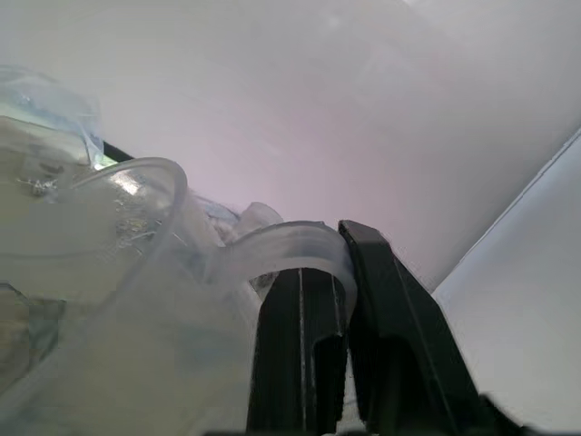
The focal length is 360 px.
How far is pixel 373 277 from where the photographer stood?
0.070m

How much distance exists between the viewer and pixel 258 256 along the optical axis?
3.07 inches

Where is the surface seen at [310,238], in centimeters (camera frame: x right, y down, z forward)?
(0.5, 0.4, 7.8)

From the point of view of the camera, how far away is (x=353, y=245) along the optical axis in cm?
7.9

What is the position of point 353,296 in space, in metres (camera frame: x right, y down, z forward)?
(0.013, 0.016, 0.073)

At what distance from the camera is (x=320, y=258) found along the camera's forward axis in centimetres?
7.5

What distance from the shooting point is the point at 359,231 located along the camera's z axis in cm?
8.5

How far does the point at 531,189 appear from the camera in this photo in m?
0.642

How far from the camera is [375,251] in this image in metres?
0.076

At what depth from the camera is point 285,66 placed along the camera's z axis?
569mm

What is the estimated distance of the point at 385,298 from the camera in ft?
0.216
